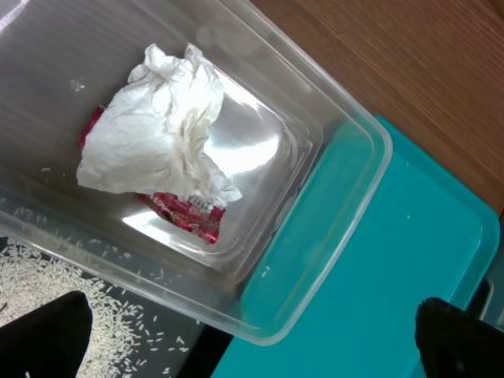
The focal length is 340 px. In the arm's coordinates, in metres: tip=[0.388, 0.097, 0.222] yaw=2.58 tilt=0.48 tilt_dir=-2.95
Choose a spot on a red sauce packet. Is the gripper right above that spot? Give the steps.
Red sauce packet: pixel (192, 214)
Going straight down, the gripper lands at: (171, 202)
Offset right in the image ~ 0.018 m
Offset up in the image ~ -0.011 m
Image right, in the arm's axes = (cos(yaw), sin(yaw)) = (cos(2.58), sin(2.58)) = (-0.846, 0.533)
Image up, in the arm's axes = (-sin(yaw), cos(yaw)) = (-0.533, -0.846)
Move = offset right * image right + offset up * image up = 0.018 * (-0.846, 0.533) + (-0.011) * (-0.533, -0.846) = (-0.009, 0.019) m
New position = tip + move = (0.388, 0.097) + (-0.009, 0.019) = (0.379, 0.116) m
Length of the move = sqrt((-0.009)**2 + 0.019**2) = 0.021 m
Lined up (within 0.02 m)? 0.021 >= 0.02, so no
